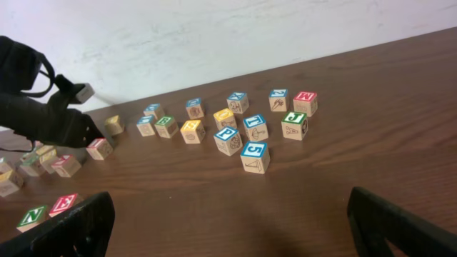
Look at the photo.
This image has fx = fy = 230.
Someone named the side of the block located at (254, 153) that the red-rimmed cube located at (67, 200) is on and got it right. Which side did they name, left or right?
left
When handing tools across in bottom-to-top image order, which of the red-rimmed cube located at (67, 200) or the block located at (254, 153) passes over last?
the block
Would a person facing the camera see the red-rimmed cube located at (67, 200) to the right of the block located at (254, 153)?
yes
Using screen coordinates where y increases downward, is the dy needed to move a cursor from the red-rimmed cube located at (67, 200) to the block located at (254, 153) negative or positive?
negative
